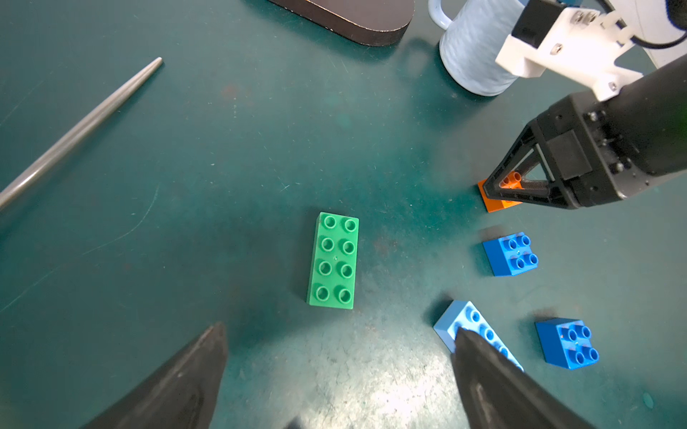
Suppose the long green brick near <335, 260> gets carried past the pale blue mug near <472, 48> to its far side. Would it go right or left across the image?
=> right
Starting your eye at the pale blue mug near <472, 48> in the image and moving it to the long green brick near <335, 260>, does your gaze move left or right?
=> left
